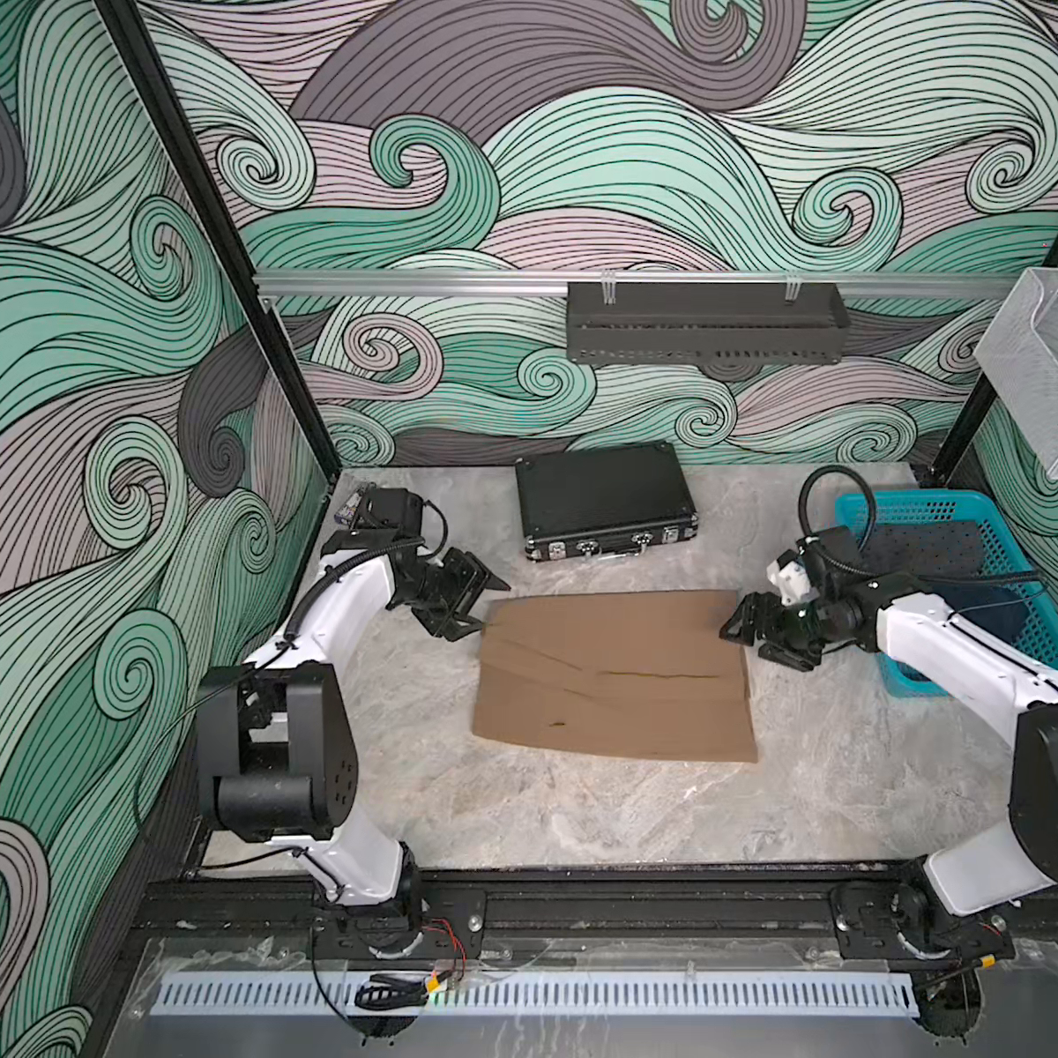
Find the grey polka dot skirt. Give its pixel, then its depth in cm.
(937, 550), 103.0 cm
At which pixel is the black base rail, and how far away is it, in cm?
(177, 911), 76.7 cm
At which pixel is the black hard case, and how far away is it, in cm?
(595, 502), 109.0 cm
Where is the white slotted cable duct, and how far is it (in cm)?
(171, 995), 71.3 cm
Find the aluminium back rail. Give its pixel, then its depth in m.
(270, 284), 0.967 m
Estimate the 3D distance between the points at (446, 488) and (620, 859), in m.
0.716
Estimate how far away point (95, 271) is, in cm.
70.6
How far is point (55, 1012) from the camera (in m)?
0.654
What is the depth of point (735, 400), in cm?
117.4
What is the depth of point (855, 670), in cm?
97.2
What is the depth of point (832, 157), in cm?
85.4
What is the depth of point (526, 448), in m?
1.239
